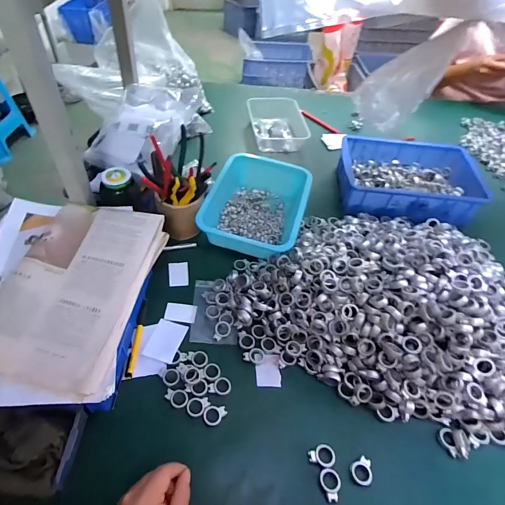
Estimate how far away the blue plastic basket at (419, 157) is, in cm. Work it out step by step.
Opposite edges: (336, 177), (488, 192)
Real span across the line of sight ≈ 35.8 cm
Span in the image = √((488 - 336)² + (192 - 177)²) = 153 px
Focal length ≈ 330 px
Distance = focal length · real span / span in the image = 330 · 35.8 / 153 = 77.2 cm
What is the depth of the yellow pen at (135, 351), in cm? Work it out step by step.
Opposite edges: (141, 324), (130, 377)
Real span across the line of sight ≈ 8.9 cm
Span in the image = √((141 - 130)² + (377 - 324)²) = 54 px
Distance = focal length · real span / span in the image = 330 · 8.9 / 54 = 54.4 cm
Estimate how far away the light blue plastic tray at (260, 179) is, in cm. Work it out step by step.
Opposite edges: (208, 191), (302, 219)
Real span across the line of sight ≈ 21.4 cm
Span in the image = √((302 - 208)² + (219 - 191)²) = 98 px
Distance = focal length · real span / span in the image = 330 · 21.4 / 98 = 72.1 cm
